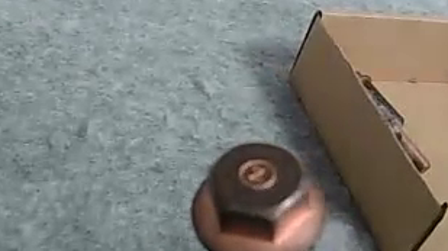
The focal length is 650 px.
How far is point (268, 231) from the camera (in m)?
0.104
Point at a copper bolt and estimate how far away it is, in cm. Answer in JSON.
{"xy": [257, 208], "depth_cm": 10.2}
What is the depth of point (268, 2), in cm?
47.2
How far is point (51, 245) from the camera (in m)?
0.272
